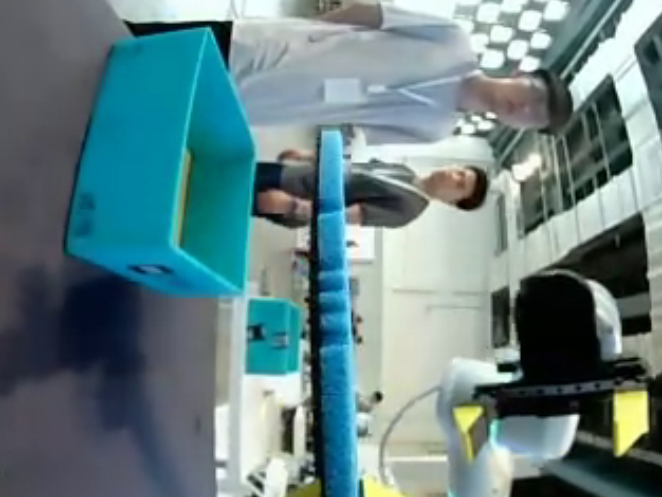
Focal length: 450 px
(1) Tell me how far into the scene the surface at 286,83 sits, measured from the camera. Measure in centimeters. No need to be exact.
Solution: 120 cm
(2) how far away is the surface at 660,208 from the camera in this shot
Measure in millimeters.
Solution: 3948 mm
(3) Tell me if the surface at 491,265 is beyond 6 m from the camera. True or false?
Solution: true
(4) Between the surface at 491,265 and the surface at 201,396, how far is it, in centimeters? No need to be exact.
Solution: 694 cm
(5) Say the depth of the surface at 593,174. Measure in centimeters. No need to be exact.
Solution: 557 cm
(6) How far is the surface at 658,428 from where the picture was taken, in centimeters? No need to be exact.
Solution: 383 cm
